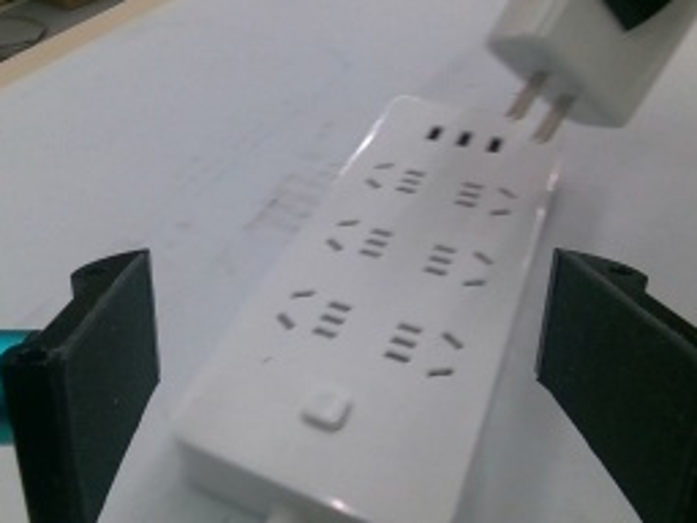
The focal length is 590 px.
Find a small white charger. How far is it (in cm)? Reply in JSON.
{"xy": [586, 53], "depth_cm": 16.1}
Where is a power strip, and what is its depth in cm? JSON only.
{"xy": [330, 418], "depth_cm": 17.3}
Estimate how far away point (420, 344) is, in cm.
19.3
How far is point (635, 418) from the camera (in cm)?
8.3
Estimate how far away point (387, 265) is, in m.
0.220
